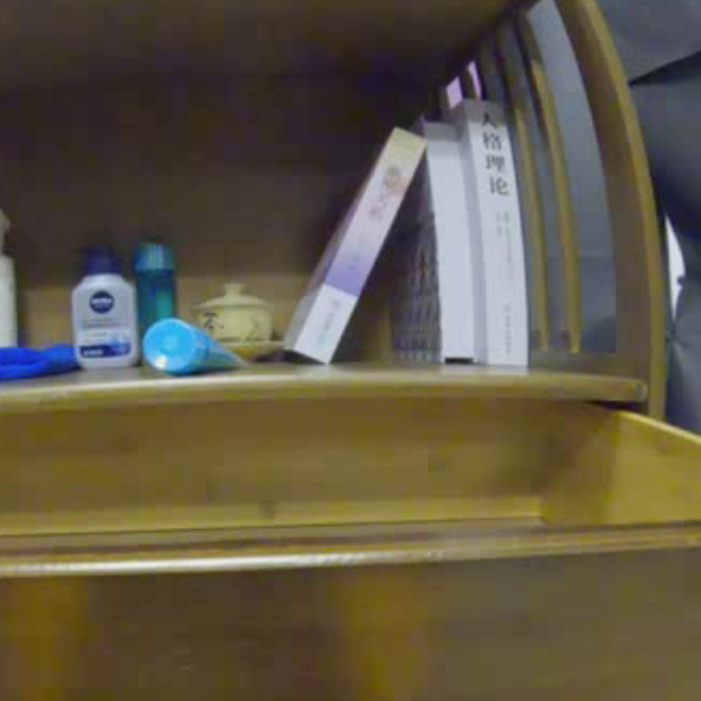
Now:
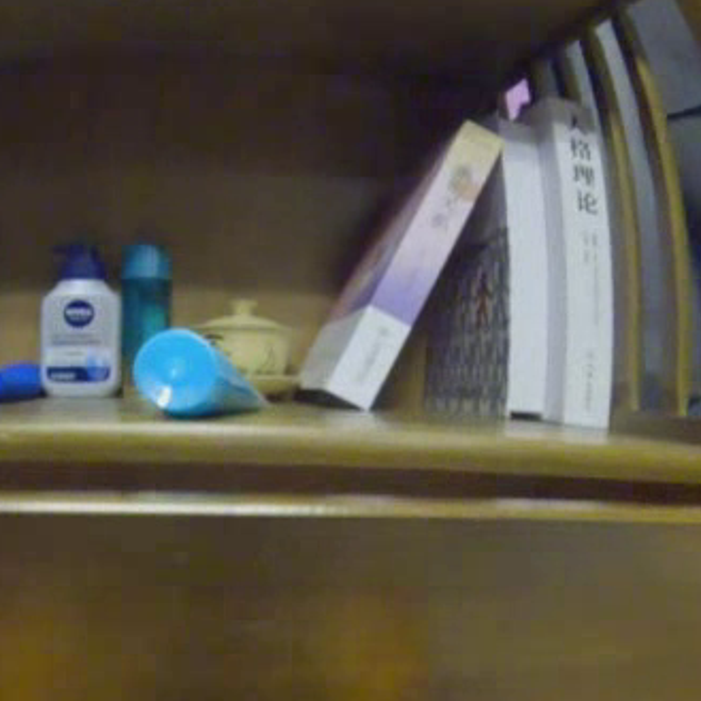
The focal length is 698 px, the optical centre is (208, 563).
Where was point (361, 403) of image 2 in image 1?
[322, 359]
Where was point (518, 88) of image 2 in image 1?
[454, 84]
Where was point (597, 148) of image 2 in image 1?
[506, 138]
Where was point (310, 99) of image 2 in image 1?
[277, 107]
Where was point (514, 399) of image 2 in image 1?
[447, 348]
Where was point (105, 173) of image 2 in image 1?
[112, 183]
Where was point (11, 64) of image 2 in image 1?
[23, 94]
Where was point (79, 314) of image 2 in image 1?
[102, 302]
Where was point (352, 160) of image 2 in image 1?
[315, 158]
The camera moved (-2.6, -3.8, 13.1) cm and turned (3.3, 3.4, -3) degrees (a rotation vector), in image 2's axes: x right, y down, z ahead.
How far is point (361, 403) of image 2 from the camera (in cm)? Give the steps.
In image 1: (322, 359)
Lens distortion: too large to triangulate
Depth ≈ 39.6 cm
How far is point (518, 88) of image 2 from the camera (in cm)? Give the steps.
In image 1: (454, 84)
Lens distortion: too large to triangulate
Depth ≈ 43.4 cm
